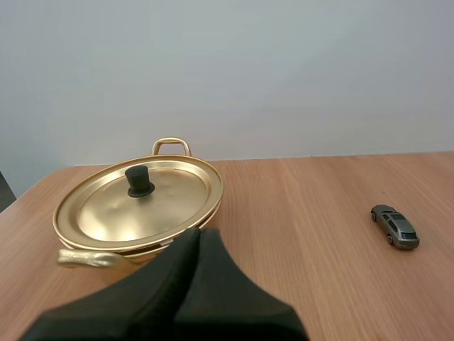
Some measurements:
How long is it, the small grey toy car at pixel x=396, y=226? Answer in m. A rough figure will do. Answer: 0.07
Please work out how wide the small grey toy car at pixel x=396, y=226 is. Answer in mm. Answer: 27
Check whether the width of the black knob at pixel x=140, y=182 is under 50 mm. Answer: yes
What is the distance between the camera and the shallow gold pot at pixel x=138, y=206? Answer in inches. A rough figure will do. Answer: 10
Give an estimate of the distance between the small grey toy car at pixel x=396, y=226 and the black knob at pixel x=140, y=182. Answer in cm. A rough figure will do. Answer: 28
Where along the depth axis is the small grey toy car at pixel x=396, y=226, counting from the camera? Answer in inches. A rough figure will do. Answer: 12
